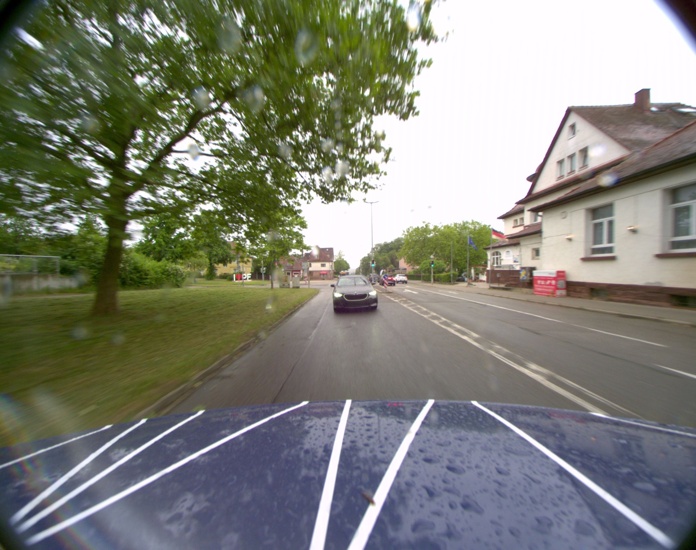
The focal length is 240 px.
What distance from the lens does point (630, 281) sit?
10.3 metres

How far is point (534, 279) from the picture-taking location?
15915mm

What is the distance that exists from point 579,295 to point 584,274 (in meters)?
1.13

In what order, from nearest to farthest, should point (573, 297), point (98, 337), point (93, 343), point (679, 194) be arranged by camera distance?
1. point (93, 343)
2. point (98, 337)
3. point (679, 194)
4. point (573, 297)

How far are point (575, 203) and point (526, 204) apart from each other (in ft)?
40.3

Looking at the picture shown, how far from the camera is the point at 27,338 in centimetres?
541

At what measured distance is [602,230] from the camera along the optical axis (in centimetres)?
1187

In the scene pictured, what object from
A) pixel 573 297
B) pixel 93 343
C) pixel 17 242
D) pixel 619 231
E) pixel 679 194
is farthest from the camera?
pixel 17 242

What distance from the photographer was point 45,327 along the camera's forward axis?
246 inches

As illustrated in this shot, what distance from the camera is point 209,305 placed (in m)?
11.1

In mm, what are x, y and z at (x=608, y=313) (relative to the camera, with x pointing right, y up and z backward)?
(9558, -1302, -9000)

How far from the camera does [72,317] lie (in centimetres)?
738

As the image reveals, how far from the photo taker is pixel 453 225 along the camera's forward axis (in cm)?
4655

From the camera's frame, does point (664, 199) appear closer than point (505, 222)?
Yes

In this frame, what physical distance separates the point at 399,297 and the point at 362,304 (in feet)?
16.3

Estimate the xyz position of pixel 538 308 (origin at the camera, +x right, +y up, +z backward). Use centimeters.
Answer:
(809, -133, -1048)

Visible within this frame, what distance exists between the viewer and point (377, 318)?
892cm

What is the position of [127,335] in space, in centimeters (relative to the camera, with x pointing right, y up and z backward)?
(-548, -142, -605)

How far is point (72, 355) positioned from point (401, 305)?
1062 cm

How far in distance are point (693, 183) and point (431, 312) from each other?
9.63m

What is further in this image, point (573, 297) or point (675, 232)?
point (573, 297)

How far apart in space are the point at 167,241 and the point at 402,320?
36040 mm

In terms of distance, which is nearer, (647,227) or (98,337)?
(98,337)
